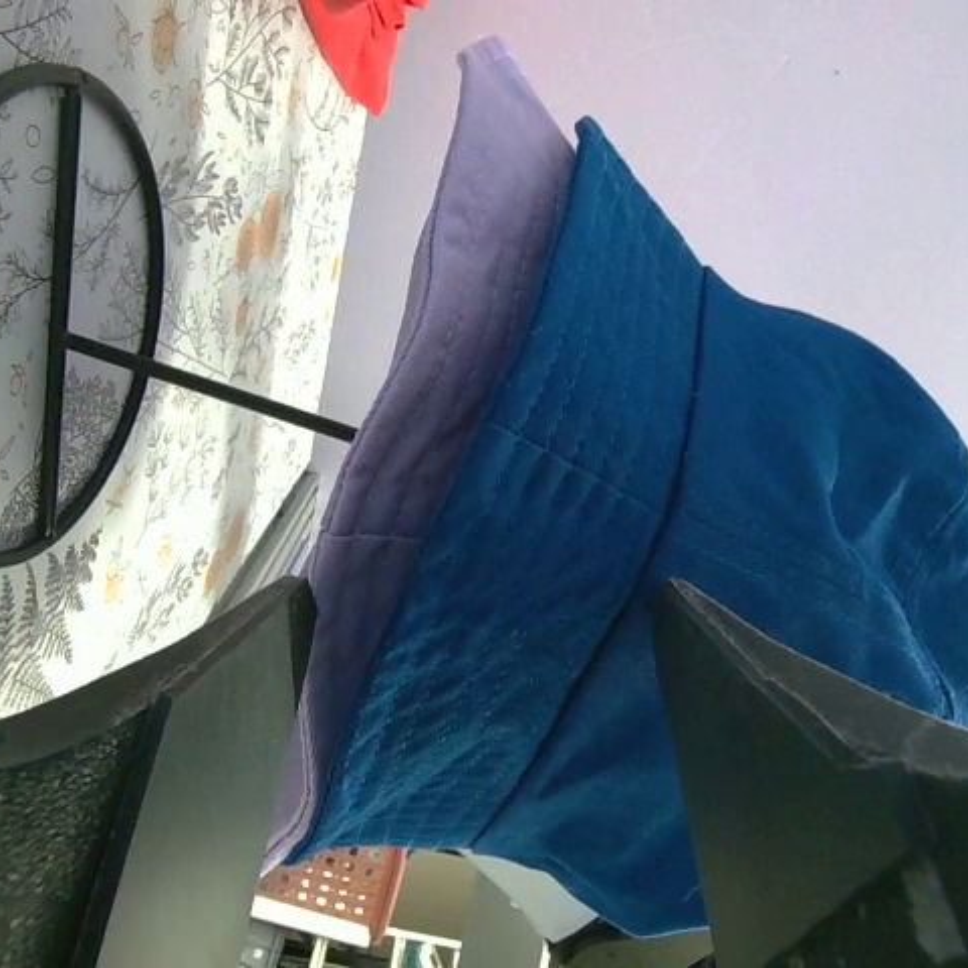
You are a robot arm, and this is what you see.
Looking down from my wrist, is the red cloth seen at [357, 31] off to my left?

Yes

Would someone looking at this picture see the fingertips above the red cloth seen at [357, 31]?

No

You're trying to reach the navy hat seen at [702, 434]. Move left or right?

right

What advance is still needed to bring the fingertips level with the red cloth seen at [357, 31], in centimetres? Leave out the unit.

43.2

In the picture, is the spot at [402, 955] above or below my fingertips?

Below

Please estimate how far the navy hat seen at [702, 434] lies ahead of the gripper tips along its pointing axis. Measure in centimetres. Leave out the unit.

2.5

